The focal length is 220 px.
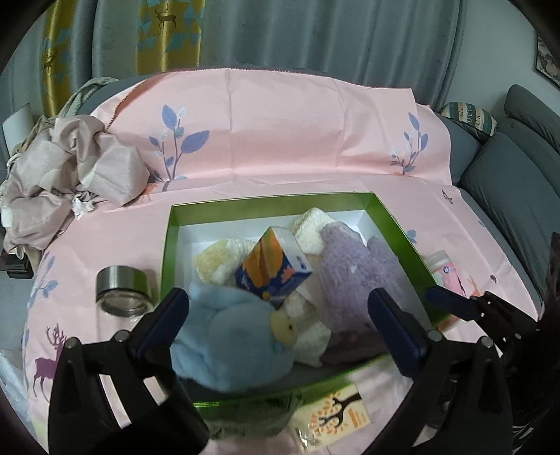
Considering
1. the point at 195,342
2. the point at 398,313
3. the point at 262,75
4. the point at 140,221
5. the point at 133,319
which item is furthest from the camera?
the point at 262,75

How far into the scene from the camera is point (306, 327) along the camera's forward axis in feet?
0.596

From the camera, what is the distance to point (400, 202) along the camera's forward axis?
1.339 feet

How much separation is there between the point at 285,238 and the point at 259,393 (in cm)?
12.6

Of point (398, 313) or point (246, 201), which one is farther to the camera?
point (246, 201)

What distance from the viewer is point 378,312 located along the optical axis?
0.093m

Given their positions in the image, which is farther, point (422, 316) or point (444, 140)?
point (444, 140)

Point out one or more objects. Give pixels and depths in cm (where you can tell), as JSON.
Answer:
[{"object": "tissue pack", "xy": [273, 268], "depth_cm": 16.9}, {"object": "glass jar", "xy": [122, 291]}, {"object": "pink sheet", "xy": [280, 133], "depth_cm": 40.2}, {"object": "green box", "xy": [167, 252], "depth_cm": 18.2}, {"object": "blue plush toy", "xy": [231, 336], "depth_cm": 12.7}, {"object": "tree-printed packet", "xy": [332, 420]}]

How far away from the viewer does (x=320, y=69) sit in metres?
0.721

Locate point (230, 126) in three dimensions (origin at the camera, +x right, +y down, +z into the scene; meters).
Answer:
(-0.094, -0.193, 0.366)

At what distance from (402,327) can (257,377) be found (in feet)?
0.327

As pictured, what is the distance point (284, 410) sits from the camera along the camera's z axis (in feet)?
0.397

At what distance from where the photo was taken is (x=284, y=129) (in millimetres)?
400

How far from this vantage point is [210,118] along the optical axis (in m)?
0.347

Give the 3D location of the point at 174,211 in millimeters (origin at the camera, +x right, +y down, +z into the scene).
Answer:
(-120, -20, 222)

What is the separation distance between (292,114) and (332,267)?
1.144 ft

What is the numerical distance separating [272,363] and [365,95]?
0.574 metres

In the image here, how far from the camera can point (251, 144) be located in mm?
400
